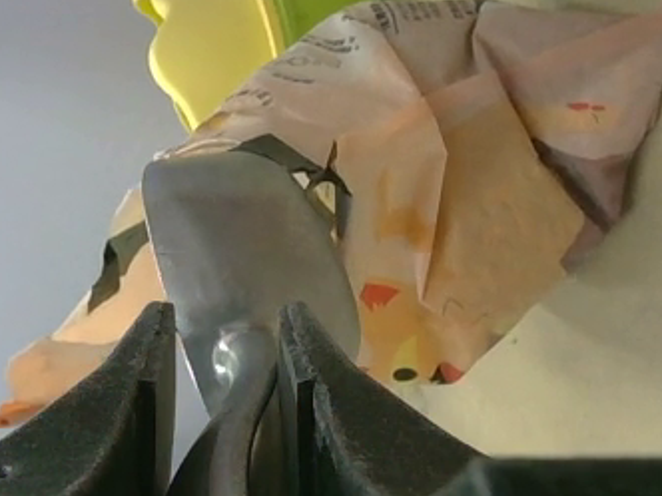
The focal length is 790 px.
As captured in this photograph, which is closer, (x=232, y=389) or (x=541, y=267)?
(x=232, y=389)

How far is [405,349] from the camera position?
13.07 inches

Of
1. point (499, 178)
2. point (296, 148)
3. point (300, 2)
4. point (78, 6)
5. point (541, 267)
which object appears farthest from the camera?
point (78, 6)

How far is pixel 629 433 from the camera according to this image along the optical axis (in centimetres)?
37.9

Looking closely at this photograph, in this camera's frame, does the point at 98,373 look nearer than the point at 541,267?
Yes

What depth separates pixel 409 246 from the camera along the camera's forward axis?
0.974 feet

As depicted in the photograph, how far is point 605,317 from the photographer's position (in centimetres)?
37.3

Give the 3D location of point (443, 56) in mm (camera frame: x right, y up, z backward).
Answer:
(43, 74, -307)

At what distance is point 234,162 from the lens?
190 mm

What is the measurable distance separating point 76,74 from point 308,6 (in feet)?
1.419

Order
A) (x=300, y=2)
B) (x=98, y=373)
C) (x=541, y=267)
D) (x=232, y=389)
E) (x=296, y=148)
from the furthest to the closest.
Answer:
1. (x=300, y=2)
2. (x=541, y=267)
3. (x=296, y=148)
4. (x=232, y=389)
5. (x=98, y=373)

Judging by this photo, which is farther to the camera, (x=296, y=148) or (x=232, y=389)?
(x=296, y=148)

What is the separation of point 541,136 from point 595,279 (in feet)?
0.331

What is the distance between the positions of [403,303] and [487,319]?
0.040 m

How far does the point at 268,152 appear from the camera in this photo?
26.6 cm

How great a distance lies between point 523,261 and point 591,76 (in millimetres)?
73

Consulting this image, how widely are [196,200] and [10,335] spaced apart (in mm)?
796

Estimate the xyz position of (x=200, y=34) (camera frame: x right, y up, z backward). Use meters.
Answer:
(-0.087, 0.141, -0.510)

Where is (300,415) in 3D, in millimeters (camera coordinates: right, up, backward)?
(-4, -23, -108)

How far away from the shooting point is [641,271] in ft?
1.110

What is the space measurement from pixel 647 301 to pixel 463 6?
5.62 inches

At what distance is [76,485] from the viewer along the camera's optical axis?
2.49 inches

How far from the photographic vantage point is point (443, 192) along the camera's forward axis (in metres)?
0.295
